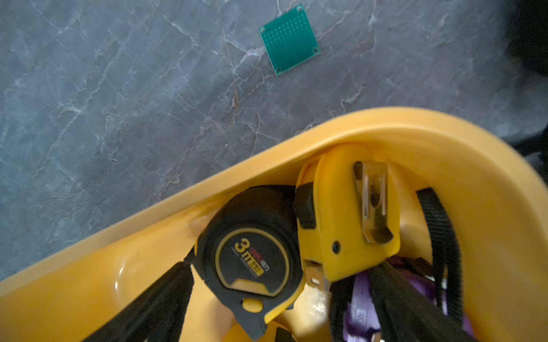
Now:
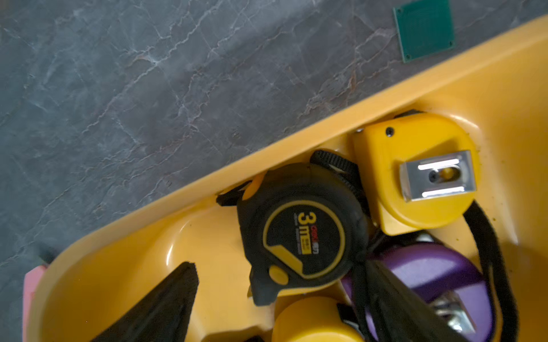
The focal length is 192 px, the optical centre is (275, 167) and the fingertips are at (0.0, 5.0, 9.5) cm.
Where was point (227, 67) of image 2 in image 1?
[132, 106]
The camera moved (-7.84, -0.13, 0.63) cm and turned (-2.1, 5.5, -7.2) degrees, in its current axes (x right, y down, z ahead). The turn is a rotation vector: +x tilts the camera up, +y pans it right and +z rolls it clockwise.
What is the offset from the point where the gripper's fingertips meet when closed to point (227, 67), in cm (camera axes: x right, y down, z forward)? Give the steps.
Same point in image 1: (132, 106)
Lens distortion: small
With the camera's turn undone = (132, 106) rotated by (2.1, -5.5, 7.2) degrees = (109, 72)
Disparity in x = 109 − 227 = -118 px
Pixels from centre = 109 − 275 = -166 px
Depth = (focal length × move right − pixels from centre × move ahead) / disparity = (192 × (-7.84) − (-166) × 0.63) / (-118) = (-1505.28 − (-104.58)) / (-118) = -1400.7 / (-118) = 11.9 cm
Right of the camera ≈ -3.0 cm
Down from the camera ≈ -5.8 cm
Offset = (right, down, depth) − fingertips = (-3.0, -5.8, 11.9) − (0.0, 5.0, 9.5) = (-3.0, -10.8, 2.4) cm
If I closed now, would that point be between the fingertips? no
